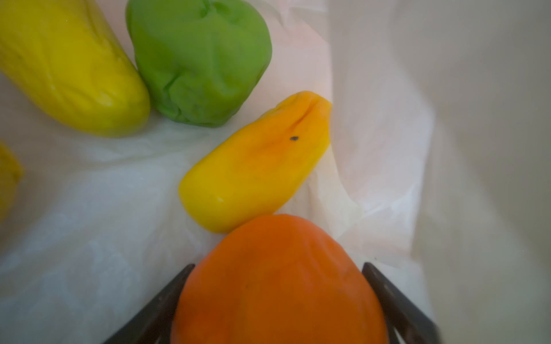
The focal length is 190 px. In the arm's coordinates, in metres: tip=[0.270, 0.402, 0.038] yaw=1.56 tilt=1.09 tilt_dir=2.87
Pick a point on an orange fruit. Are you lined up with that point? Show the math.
Orange fruit: at (277, 297)
Spot straight below the gripper: (275, 273)
Offset right in the picture: about -0.014 m
Offset up in the picture: about -0.009 m
Picture right, in the arm's axes = (cos(yaw), sin(yaw)) = (cos(1.56), sin(1.56)) = (0.011, 1.000)
Picture up, in the arm's axes = (-sin(yaw), cos(yaw)) = (-1.000, 0.011)
Move = offset right * picture right + offset up * picture up = -0.014 * (0.011, 1.000) + (-0.009) * (-1.000, 0.011) = (0.009, -0.014) m
New position = tip + move = (0.270, 0.402) + (0.009, -0.014) = (0.279, 0.388) m
Distance to move = sqrt(0.009^2 + (-0.014)^2) = 0.017 m
Lined up (within 0.02 m)? 0.017 < 0.02, so yes
